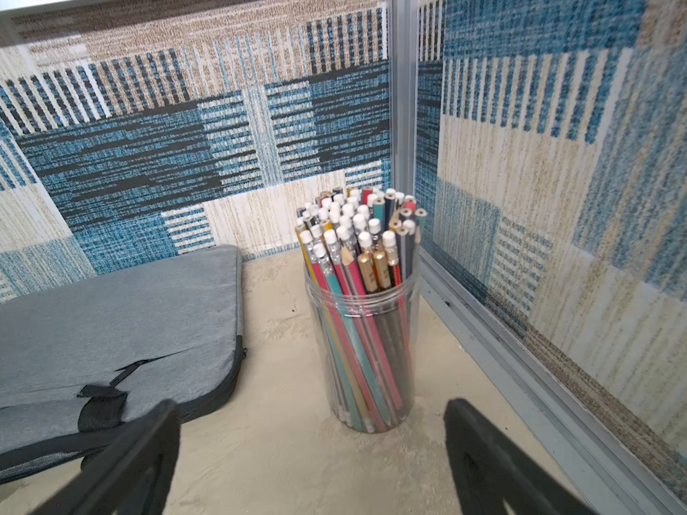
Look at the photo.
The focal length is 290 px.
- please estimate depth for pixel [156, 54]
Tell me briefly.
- About 14.6 inches from the camera.
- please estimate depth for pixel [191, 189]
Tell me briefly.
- About 18.3 inches from the camera.
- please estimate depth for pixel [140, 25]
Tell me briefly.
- About 13.8 inches from the camera.
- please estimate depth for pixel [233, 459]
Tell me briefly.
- About 9.9 inches from the camera.
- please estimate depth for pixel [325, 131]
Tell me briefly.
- About 19.3 inches from the camera.
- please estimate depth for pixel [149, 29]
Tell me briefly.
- About 14.0 inches from the camera.
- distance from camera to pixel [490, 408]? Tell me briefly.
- Maybe 10.9 inches.
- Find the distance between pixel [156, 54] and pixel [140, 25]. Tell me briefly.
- roughly 1.3 inches
